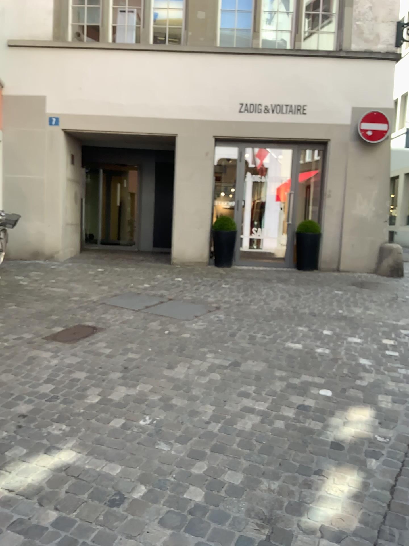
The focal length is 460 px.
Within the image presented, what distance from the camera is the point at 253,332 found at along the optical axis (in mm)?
4574

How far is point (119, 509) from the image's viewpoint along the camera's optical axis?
1.99 m

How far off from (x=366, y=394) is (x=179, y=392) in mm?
1311

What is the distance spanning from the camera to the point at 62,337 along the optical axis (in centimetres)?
423

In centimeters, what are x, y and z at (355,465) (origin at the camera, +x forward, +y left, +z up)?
(238, -78, -101)

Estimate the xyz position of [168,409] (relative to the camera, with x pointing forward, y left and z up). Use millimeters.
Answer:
(2891, 235, -873)

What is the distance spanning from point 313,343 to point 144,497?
2.56 metres

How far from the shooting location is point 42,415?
2.78 meters

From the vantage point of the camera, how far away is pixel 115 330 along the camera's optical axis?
451cm

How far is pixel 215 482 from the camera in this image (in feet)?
7.19

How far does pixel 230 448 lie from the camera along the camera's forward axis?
8.15 ft

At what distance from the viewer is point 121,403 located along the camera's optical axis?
2953 millimetres

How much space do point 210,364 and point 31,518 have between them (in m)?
1.94

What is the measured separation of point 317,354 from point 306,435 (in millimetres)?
1404

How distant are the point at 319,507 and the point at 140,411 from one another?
4.05 feet

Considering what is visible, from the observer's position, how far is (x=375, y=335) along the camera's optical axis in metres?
4.52

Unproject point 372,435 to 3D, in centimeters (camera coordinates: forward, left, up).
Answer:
(268, -98, -96)
